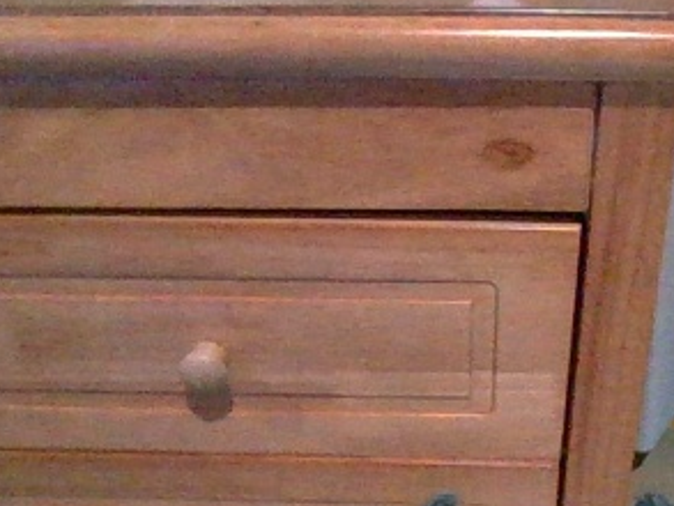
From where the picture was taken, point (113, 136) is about 17.6 in away.
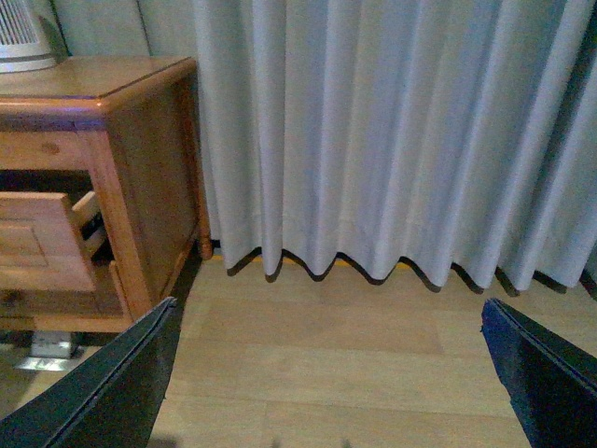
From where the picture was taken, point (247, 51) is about 29.2 in away.
